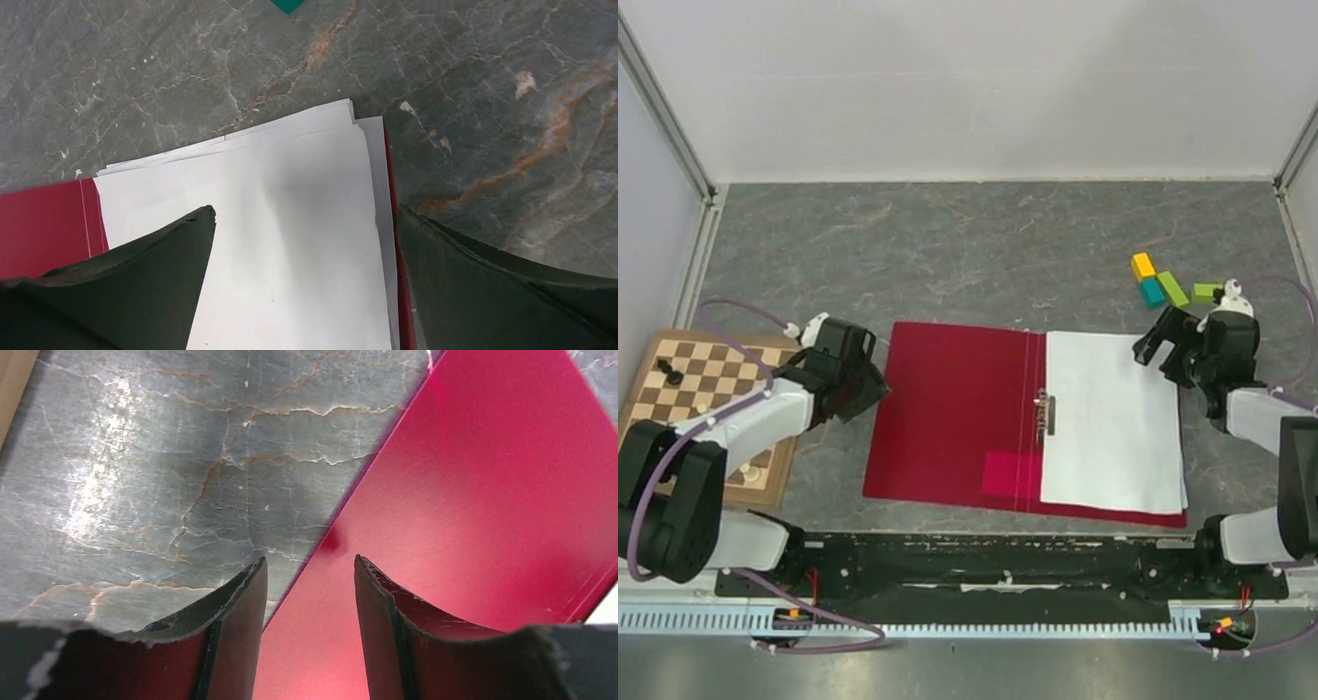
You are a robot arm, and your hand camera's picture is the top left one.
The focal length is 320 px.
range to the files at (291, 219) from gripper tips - 3 centimetres
